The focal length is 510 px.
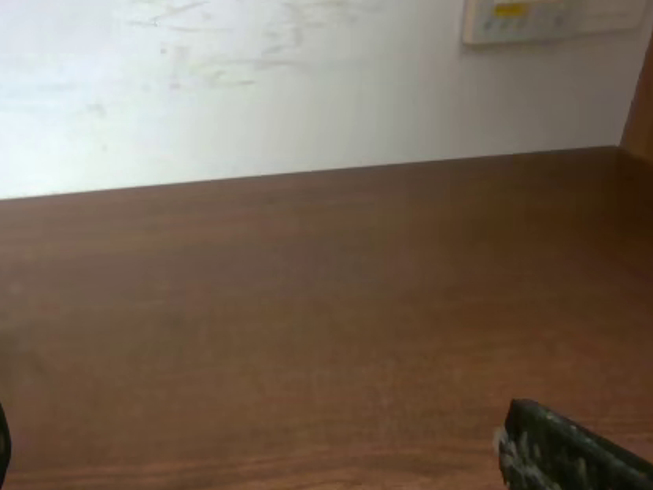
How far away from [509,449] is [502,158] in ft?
2.092

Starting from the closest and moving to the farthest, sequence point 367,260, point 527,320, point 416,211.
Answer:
point 527,320 < point 367,260 < point 416,211

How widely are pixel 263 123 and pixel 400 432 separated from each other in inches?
15.95

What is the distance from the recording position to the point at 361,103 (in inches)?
24.29

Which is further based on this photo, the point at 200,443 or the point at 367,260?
the point at 367,260

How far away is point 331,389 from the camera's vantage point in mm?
331

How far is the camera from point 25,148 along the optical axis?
0.542 meters

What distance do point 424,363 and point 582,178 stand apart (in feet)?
1.279

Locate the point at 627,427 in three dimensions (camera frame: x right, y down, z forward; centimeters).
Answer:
(17.0, 10.4, 31.8)

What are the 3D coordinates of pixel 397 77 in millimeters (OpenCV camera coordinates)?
(81, -197, 614)

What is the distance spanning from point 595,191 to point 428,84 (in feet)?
0.717

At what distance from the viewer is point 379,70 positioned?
1.977ft

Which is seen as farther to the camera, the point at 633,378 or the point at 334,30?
the point at 334,30

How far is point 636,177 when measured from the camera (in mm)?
637

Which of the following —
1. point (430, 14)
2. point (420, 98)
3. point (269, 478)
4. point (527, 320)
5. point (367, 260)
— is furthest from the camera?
point (420, 98)

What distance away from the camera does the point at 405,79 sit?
2.021ft

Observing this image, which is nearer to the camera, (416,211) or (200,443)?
(200,443)

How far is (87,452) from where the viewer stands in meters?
0.279

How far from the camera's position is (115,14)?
0.500 m

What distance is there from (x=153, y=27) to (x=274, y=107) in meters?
0.160

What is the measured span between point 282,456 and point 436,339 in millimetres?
145

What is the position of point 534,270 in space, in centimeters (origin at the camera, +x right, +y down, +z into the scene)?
(17.3, 2.1, 46.0)

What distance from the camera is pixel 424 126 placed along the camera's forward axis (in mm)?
653
